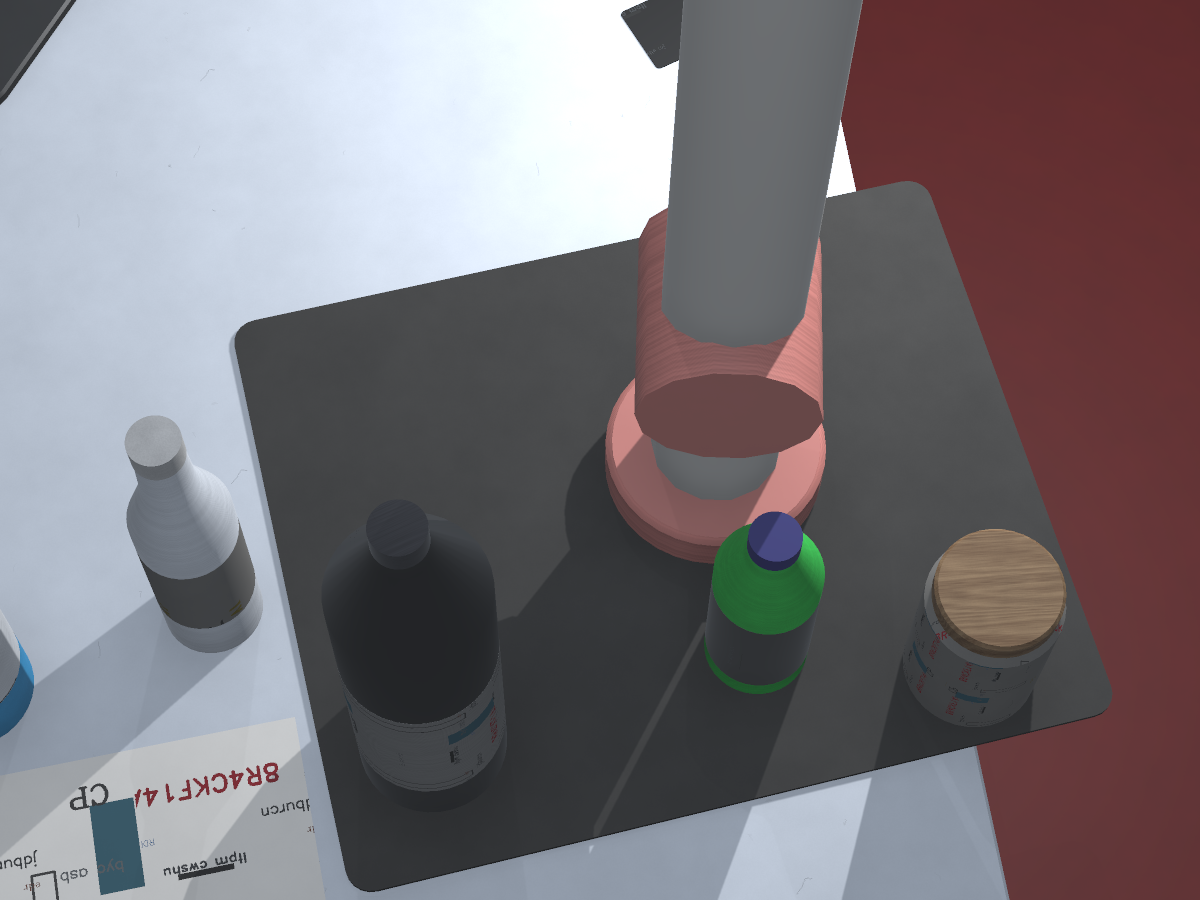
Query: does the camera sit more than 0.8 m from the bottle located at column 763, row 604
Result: Yes
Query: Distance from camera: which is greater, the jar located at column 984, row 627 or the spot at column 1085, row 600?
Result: spot at column 1085, row 600
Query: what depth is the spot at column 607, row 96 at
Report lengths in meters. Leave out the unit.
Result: 1.62
